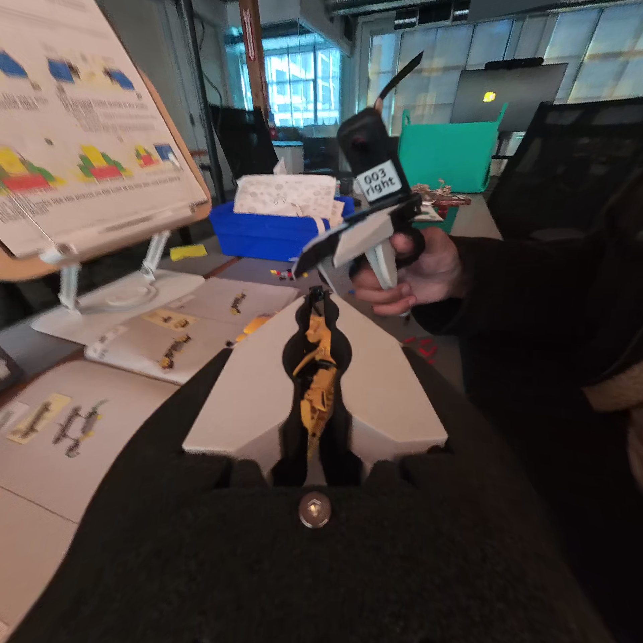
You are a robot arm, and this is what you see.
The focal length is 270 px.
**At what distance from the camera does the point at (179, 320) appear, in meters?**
Looks like 0.40 m.

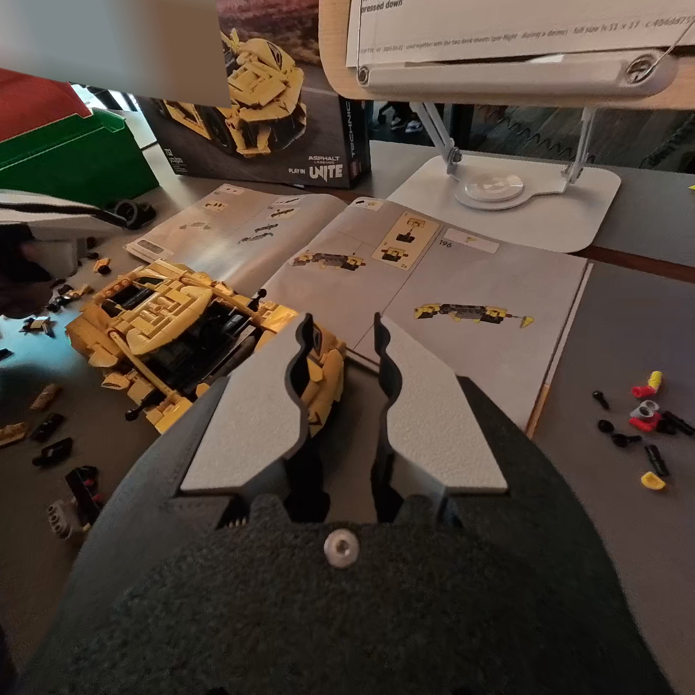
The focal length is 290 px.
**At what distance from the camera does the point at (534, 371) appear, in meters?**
Looks like 0.21 m.

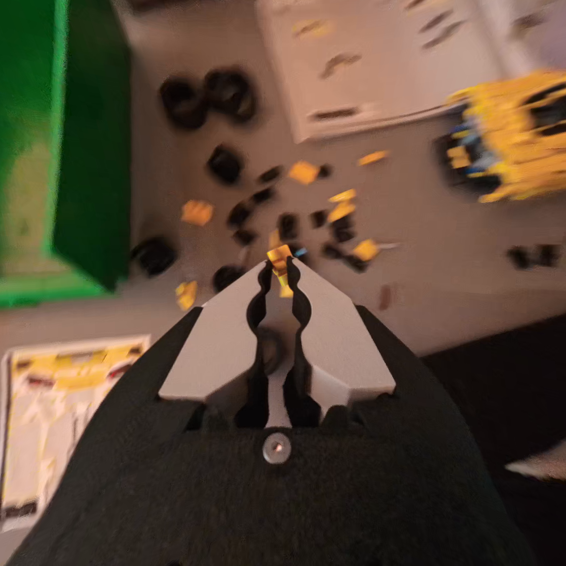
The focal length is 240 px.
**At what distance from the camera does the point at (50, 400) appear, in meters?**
Looks like 0.20 m.

